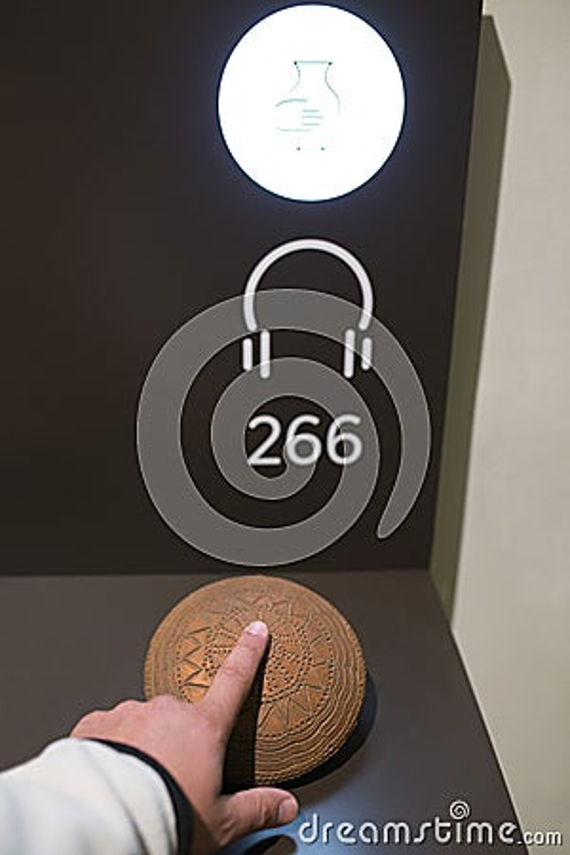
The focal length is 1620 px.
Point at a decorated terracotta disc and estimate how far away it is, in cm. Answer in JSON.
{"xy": [285, 679], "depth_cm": 111.7}
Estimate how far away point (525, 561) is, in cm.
147.2
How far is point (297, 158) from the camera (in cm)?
119.8
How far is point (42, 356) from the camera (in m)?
1.27
